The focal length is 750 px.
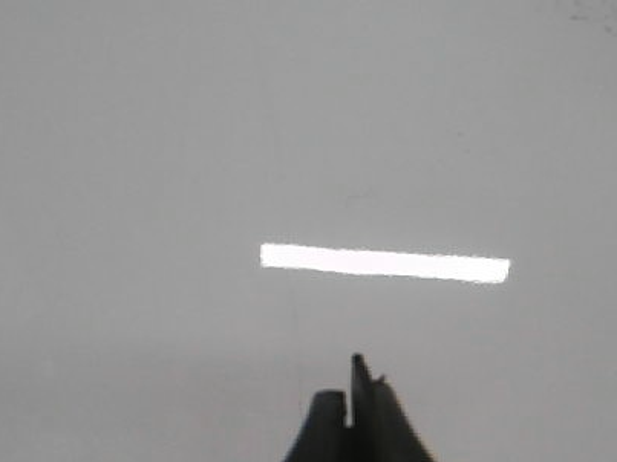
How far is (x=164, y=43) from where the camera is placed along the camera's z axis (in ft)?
1.101

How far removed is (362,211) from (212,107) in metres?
0.080

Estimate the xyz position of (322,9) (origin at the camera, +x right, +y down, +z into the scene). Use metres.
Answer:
(0.006, -0.098, 0.335)

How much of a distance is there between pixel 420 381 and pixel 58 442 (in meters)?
0.153

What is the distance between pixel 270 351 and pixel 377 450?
0.232 meters

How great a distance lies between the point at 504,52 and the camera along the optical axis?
330 millimetres

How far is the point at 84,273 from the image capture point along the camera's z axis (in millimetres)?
327

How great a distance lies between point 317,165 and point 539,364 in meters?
0.127

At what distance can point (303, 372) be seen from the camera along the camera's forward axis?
319 millimetres

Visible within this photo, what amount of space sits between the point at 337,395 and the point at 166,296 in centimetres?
8.4

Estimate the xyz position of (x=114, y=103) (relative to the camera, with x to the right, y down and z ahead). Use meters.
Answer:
(-0.084, -0.056, 0.334)

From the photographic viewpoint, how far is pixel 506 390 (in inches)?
12.39

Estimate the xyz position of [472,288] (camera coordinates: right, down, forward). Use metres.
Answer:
(0.070, 0.025, 0.320)

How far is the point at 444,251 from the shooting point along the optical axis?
0.322m

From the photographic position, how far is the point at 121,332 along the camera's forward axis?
0.323 metres

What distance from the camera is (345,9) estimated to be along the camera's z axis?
1.097 feet

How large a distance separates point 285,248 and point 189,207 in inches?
1.79

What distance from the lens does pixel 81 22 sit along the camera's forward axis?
338 millimetres
